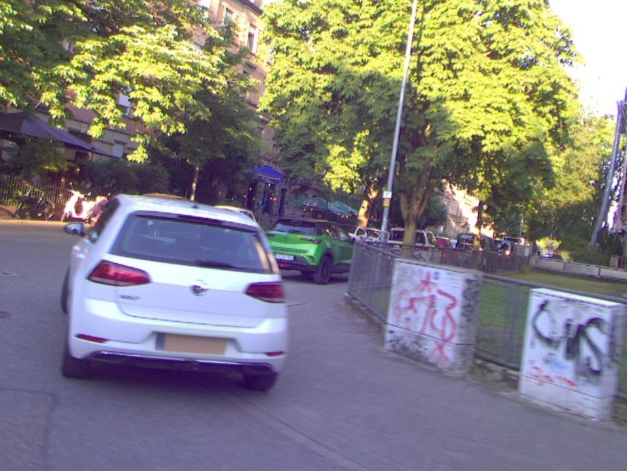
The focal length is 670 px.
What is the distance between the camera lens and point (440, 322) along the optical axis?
757cm

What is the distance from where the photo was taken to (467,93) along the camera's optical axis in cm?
1879

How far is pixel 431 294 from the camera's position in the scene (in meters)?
7.72

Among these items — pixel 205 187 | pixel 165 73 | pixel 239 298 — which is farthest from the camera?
pixel 205 187

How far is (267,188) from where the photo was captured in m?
52.8

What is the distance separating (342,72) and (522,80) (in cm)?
503

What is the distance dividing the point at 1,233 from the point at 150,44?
6.40 metres

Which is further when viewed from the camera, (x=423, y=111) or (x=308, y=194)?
(x=308, y=194)

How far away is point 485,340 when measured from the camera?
8.83 metres

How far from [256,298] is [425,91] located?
52.7ft

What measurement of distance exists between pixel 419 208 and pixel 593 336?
16234 mm

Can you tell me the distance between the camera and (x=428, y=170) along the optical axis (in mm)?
21642

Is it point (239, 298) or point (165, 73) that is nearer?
point (239, 298)

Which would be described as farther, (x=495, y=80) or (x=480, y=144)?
(x=480, y=144)

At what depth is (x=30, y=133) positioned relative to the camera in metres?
24.3

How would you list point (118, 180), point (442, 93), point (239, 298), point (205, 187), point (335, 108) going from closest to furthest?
point (239, 298), point (442, 93), point (335, 108), point (118, 180), point (205, 187)

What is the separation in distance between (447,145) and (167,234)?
14217 mm

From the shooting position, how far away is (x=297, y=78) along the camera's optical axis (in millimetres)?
20517

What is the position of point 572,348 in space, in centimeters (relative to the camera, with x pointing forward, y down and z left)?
(634, 101, -242)

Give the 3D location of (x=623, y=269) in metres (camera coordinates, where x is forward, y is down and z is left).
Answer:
(44.03, 2.10, -20.21)

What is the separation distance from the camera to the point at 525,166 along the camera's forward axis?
19.9m

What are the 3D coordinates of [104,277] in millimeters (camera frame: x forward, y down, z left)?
(4971, 293, 1545)

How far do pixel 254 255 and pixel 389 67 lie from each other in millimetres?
14900
